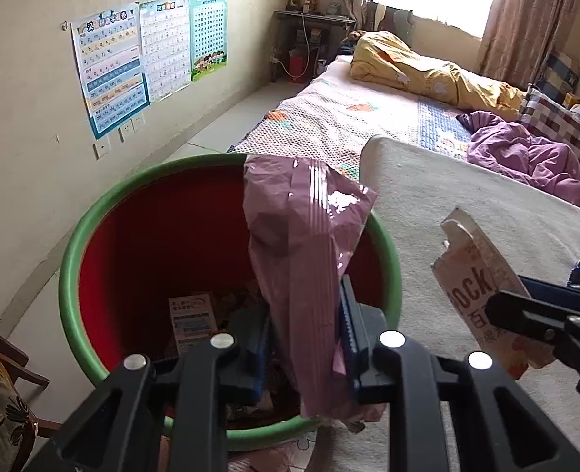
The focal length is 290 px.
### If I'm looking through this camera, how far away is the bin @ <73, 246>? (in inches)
6.5 inches.

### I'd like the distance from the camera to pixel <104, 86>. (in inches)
40.1 inches.

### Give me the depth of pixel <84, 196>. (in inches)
45.8 inches.

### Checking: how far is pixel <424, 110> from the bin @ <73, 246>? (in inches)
62.8 inches.

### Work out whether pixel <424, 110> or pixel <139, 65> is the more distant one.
Pixel <424, 110>.

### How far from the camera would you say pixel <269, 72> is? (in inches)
97.8 inches.

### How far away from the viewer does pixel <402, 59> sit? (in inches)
57.1 inches.

